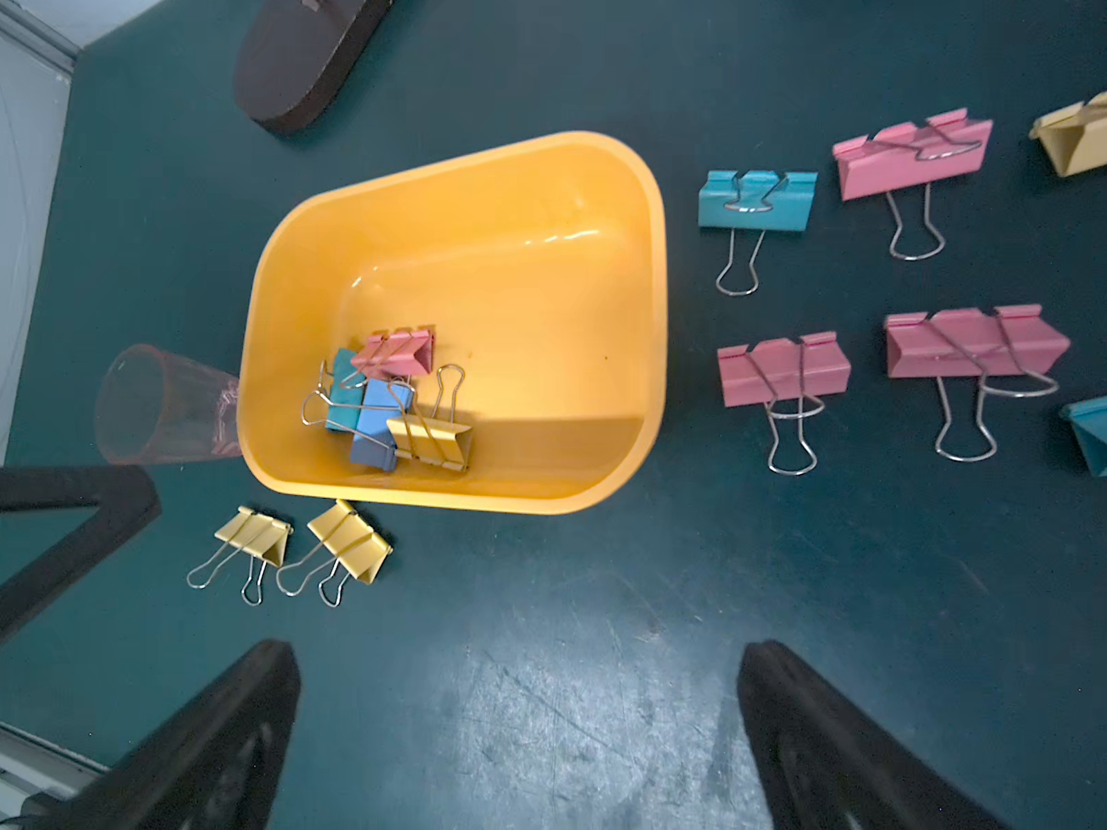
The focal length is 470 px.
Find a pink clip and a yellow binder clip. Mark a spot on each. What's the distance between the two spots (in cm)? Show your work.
Pink clip: pixel (884, 165), depth ≈ 21.5 cm
Yellow binder clip: pixel (432, 442), depth ≈ 27.5 cm
Gap in the image plane ≈ 25.0 cm
Depth gap = 27.5 − 21.5 = 6.0 cm
Distance = √(gap in the image plane² + depth gap²) = √(25.0² + 6.0²) = 25.7 cm
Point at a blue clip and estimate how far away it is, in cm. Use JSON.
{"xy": [372, 451], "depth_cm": 29.6}
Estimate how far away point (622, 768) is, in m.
0.226
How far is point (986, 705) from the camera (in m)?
0.181
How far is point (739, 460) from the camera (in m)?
0.229
